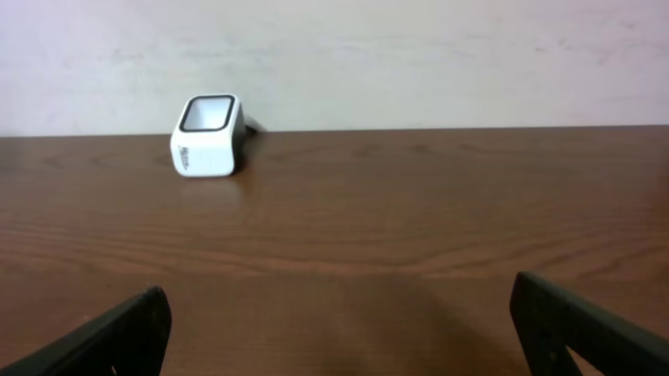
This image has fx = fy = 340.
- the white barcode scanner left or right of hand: left
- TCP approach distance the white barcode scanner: 38.3 centimeters
